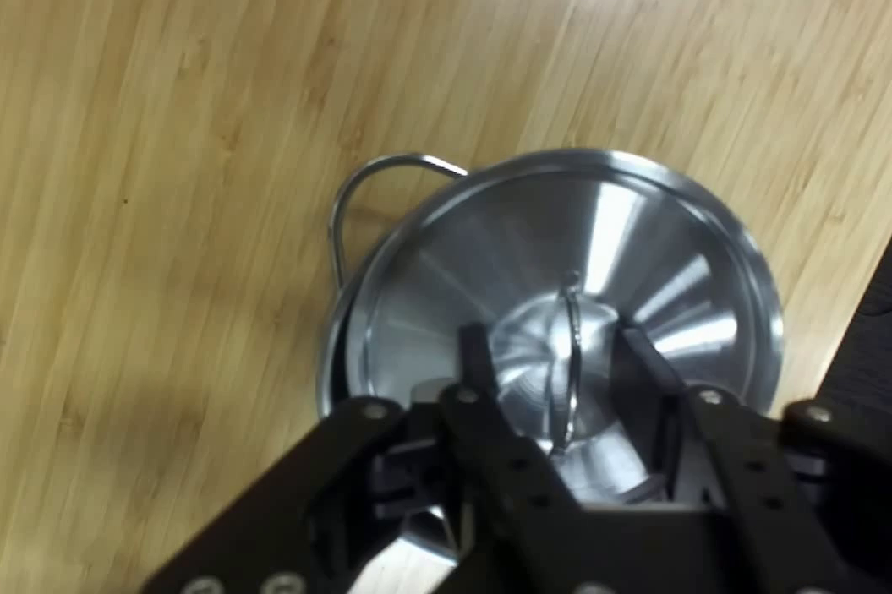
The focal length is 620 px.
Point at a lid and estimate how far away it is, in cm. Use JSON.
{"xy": [578, 237], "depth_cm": 16.8}
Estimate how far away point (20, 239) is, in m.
0.205
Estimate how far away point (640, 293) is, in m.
0.170
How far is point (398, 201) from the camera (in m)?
0.216
